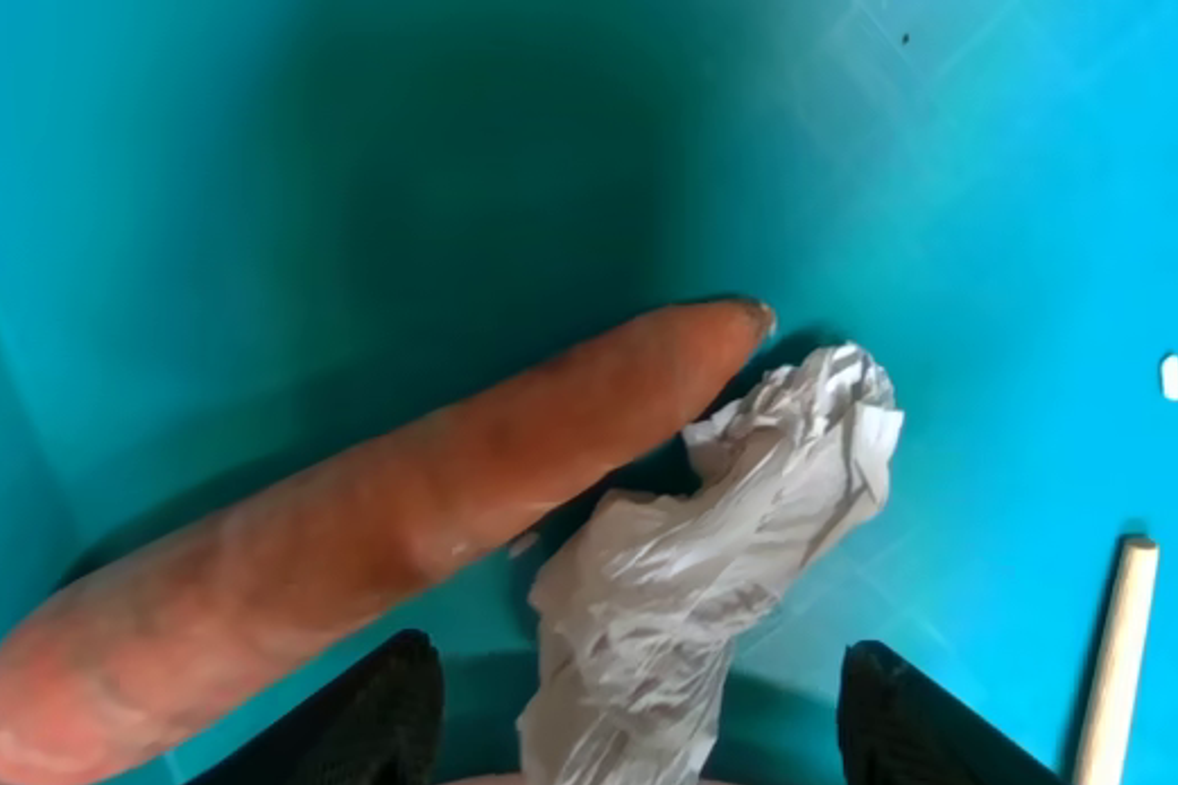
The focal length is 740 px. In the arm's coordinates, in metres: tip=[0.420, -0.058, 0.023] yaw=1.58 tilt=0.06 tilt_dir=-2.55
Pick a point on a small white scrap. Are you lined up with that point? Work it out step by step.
Small white scrap: pixel (1174, 385)
Where the gripper would land: (634, 669)
Error right in the picture: about 0.073 m
Error up in the picture: about 0.032 m
Picture right, in the arm's axes = (cos(yaw), sin(yaw)) = (cos(1.58), sin(1.58)) = (-0.009, 1.000)
Picture up, in the arm's axes = (-sin(yaw), cos(yaw)) = (-1.000, -0.009)
Move = error right * picture right + error up * picture up = 0.073 * (-0.009, 1.000) + 0.032 * (-1.000, -0.009) = (-0.033, 0.073) m
Goal = tip + move = (0.420, -0.058) + (-0.033, 0.073) = (0.387, 0.015) m
Length of the move = sqrt((-0.033)^2 + 0.073^2) = 0.080 m
Lined up (within 0.02 m)? 0.080 >= 0.02, so no
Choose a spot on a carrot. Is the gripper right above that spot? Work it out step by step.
Carrot: pixel (184, 625)
Where the gripper would land: (634, 669)
Error right in the picture: about -0.059 m
Error up in the picture: about 0.005 m
Picture right, in the arm's axes = (cos(yaw), sin(yaw)) = (cos(1.58), sin(1.58)) = (-0.009, 1.000)
Picture up, in the arm's axes = (-sin(yaw), cos(yaw)) = (-1.000, -0.009)
Move = error right * picture right + error up * picture up = -0.059 * (-0.009, 1.000) + 0.005 * (-1.000, -0.009) = (-0.004, -0.059) m
Goal = tip + move = (0.420, -0.058) + (-0.004, -0.059) = (0.416, -0.117) m
Length of the move = sqrt((-0.004)^2 + (-0.059)^2) = 0.059 m
Lined up (within 0.02 m)? 0.059 >= 0.02, so no
